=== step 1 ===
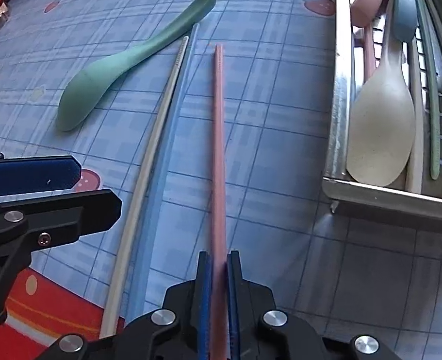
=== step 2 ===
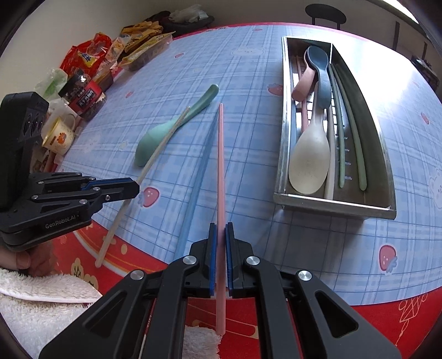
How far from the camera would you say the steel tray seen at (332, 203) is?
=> 8.8 centimetres.
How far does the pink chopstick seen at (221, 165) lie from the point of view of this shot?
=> 15.4 centimetres.
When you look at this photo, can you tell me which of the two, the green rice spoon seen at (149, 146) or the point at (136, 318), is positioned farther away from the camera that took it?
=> The green rice spoon seen at (149, 146).
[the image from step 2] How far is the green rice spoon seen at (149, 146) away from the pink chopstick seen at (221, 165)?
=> 9.7 centimetres.
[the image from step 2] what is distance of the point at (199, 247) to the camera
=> 9.4 centimetres.
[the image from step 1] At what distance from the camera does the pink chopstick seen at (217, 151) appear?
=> 15.2 centimetres.
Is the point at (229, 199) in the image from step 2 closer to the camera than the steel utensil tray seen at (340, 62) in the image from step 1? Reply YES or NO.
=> NO.
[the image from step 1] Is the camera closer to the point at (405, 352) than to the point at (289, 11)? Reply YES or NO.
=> YES.
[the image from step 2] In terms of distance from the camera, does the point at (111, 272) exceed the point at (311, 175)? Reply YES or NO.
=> YES.
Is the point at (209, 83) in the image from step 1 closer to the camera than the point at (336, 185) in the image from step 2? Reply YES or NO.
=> NO.
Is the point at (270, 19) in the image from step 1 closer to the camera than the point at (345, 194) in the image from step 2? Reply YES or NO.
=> NO.
